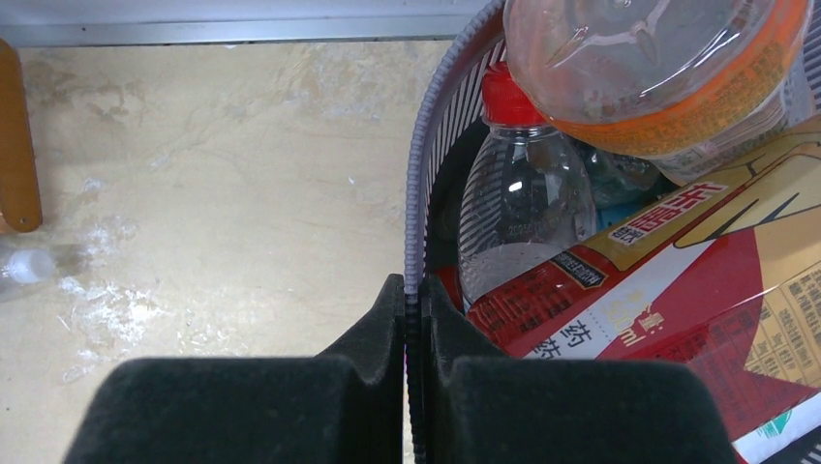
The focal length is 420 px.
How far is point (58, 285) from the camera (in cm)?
41.1
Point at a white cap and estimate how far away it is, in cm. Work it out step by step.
Position in the image: (29, 266)
Opposite edges: (30, 248), (30, 282)
Apparent size = 282 − 248 = 34 px
True size ≈ 3.1 cm
Depth = focal length × true size / apparent size = 420 × 3.1 / 34 = 38.3 cm
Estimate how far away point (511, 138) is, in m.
0.153
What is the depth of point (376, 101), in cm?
42.5
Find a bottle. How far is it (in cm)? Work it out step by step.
Position in the image: (529, 210)
Opposite edges: (466, 184), (591, 195)
Apparent size = √((591 − 466)² + (195 − 184)²) = 125 px
True size ≈ 4.7 cm
Depth = focal length × true size / apparent size = 420 × 4.7 / 125 = 15.8 cm
